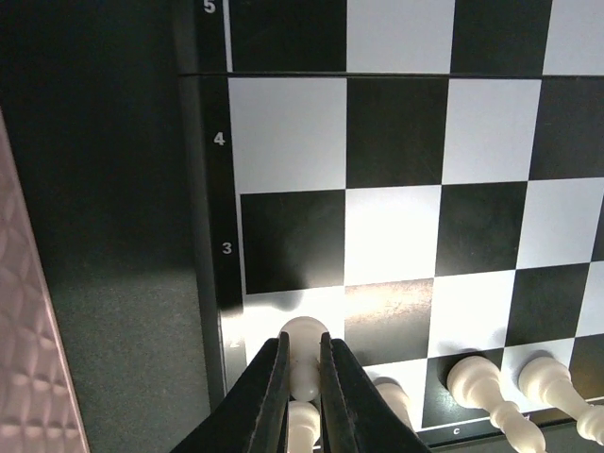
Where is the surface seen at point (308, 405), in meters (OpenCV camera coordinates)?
(0.002, 0.060, 0.125)

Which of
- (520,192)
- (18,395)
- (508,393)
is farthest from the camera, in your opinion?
(508,393)

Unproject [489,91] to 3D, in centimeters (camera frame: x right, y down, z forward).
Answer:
(5.6, -4.2, 11.1)

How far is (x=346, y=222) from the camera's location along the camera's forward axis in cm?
11.4

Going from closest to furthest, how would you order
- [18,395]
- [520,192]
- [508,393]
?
[18,395], [520,192], [508,393]

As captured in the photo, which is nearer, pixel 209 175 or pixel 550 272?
pixel 209 175

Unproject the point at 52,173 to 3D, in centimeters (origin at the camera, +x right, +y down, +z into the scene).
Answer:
(-7.5, -1.7, 10.9)

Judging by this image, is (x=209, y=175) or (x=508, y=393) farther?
(x=508, y=393)

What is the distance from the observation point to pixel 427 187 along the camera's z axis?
0.380ft

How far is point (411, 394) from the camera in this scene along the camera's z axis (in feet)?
0.447

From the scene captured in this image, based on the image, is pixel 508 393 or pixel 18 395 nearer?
pixel 18 395

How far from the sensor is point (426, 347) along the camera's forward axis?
0.132 metres

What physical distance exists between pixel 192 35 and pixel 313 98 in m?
0.035

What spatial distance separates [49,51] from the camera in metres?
0.101

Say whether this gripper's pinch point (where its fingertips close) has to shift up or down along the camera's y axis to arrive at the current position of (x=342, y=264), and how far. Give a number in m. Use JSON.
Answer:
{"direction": "up", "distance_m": 0.022}

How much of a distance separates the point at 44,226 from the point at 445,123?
4.99 inches

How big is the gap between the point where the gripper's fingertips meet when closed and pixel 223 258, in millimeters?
38

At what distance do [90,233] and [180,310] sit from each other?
0.126 feet

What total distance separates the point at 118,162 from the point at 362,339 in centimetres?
9.7

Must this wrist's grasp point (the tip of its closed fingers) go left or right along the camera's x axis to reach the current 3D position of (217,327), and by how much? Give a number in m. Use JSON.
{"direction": "left", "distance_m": 0.027}

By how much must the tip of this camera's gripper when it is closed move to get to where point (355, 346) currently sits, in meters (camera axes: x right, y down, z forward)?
(0.017, 0.007, 0.031)

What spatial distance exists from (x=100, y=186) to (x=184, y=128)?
0.035 m

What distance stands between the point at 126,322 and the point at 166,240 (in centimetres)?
3.3

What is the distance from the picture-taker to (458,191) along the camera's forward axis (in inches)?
4.65

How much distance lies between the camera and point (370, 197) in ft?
0.372

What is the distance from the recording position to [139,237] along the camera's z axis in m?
0.119

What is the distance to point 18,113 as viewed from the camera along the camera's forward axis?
0.341ft
